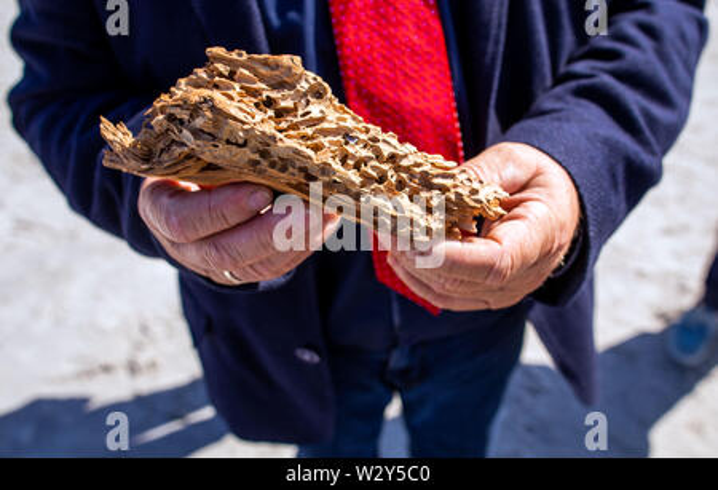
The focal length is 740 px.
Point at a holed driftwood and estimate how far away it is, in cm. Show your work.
Position in the image: (292, 144)
Edge pixels: (104, 118), (506, 195)
Apparent size = √((506 - 104)² + (195 - 118)²) = 409 px
True size ≈ 31.0 cm
Depth = focal length × true size / apparent size = 740 × 31.0 / 409 = 56.1 cm
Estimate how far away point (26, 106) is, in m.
0.709
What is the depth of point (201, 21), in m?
0.614
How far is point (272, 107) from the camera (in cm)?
56.3
